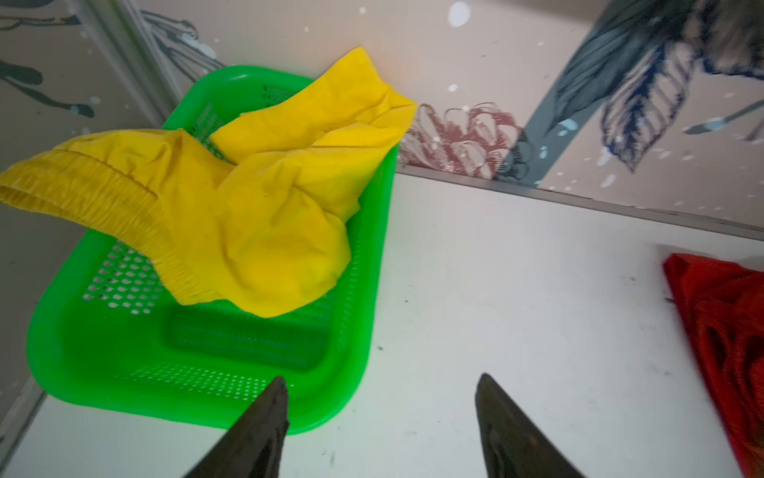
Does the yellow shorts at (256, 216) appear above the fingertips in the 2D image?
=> yes
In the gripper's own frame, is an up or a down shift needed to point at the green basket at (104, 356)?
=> down
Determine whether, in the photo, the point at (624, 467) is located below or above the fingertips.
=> below
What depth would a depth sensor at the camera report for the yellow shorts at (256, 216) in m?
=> approx. 0.269 m
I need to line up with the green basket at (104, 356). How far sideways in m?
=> 0.236 m to the left
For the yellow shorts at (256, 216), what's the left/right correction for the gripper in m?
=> 0.122 m to the left
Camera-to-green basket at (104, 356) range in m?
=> approx. 0.231 m
